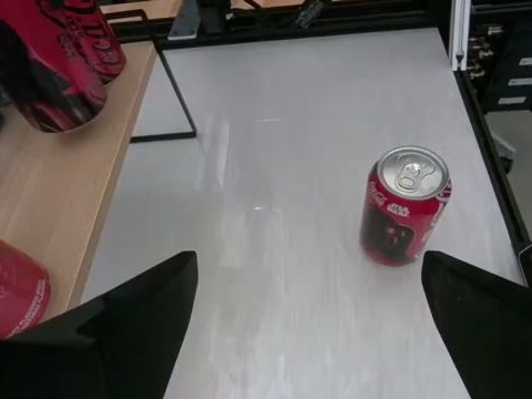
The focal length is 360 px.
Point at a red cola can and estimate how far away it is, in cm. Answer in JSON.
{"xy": [16, 34], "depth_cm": 22.3}
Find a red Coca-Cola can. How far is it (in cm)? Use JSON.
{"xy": [409, 187], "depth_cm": 27.3}
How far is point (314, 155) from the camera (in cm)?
45.6
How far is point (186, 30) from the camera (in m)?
0.61
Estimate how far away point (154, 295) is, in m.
0.08
